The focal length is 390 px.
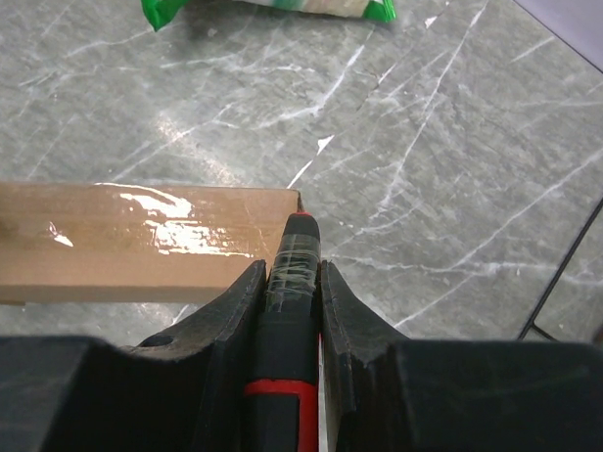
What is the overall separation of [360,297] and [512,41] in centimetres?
35.4

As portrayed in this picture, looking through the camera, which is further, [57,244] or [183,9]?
[183,9]

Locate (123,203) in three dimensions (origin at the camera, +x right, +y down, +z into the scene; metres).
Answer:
(-0.108, -0.014, 0.233)

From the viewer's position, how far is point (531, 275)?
0.43m

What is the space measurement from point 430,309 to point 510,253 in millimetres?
113

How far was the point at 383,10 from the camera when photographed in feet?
1.35

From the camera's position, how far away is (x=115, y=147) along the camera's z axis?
0.41 metres

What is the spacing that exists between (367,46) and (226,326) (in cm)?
43.0

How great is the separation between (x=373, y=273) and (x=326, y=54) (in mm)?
252

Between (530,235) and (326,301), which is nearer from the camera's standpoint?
(326,301)

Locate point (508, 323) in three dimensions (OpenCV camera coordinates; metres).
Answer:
(0.229, 0.108, 0.421)

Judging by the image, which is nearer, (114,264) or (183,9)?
(114,264)

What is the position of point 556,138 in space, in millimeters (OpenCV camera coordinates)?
(300, -103, 443)

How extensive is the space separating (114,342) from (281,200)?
27.2cm

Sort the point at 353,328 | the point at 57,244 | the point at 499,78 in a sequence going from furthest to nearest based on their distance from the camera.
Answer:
the point at 499,78, the point at 57,244, the point at 353,328

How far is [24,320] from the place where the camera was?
15.44 inches

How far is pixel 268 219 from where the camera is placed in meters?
0.24

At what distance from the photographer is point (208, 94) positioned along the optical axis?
42.3 centimetres

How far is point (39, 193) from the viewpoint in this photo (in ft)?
0.75

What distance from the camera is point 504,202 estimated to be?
1.420 feet

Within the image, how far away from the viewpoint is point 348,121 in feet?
1.41

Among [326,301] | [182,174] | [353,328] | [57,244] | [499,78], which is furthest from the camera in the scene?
[499,78]

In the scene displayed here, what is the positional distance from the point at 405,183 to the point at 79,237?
1.059 ft
